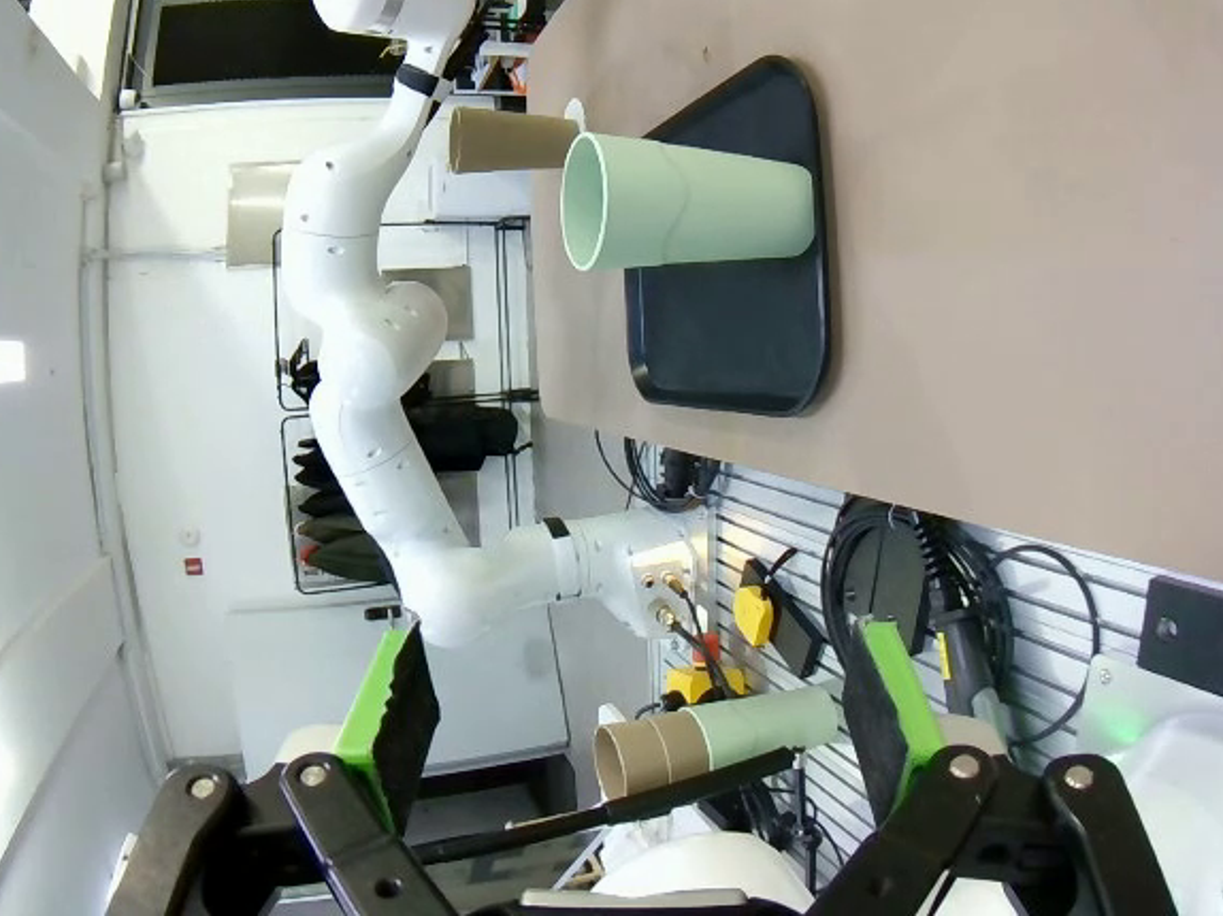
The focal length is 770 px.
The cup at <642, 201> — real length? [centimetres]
17.1
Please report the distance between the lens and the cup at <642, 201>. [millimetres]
439
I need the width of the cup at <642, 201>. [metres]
0.073
